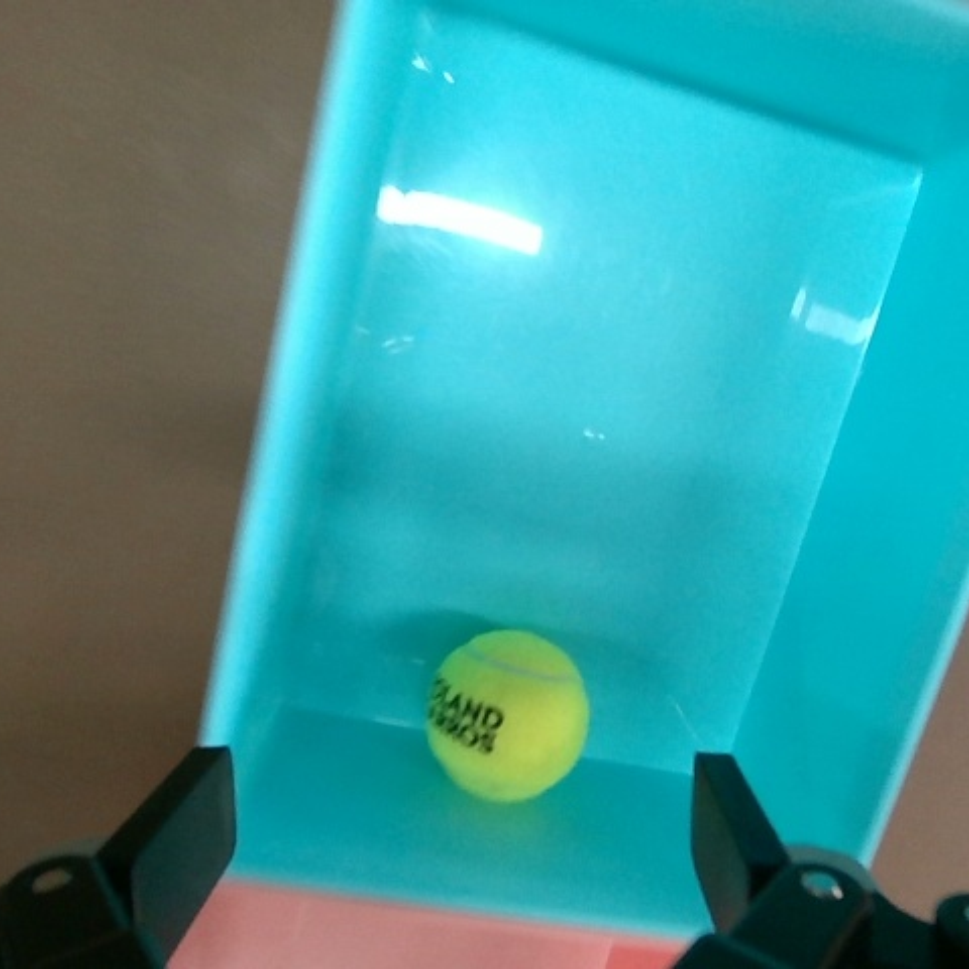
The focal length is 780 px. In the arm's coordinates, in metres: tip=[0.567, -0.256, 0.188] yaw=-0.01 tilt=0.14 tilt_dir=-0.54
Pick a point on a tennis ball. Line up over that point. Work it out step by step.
Tennis ball: at (509, 701)
Where the gripper would land: (441, 548)
Gap right in the image ≈ 0.024 m
Gap up in the image ≈ -0.052 m
Image right, in the arm's axes = (cos(yaw), sin(yaw)) = (cos(-0.01), sin(-0.01)) = (1.000, -0.010)
Image up, in the arm's axes = (-sin(yaw), cos(yaw)) = (0.010, 1.000)
Move = gap right × image right + gap up × image up = 0.024 × (1.000, -0.010) + (-0.052) × (0.010, 1.000) = (0.023, -0.052) m
Goal = tip + move = (0.567, -0.256) + (0.023, -0.052) = (0.590, -0.308) m
Length of the move = √(0.023² + (-0.052)²) = 0.057 m
Lined up before the move (within 0.02 m)? 0.057 ≥ 0.02, so no
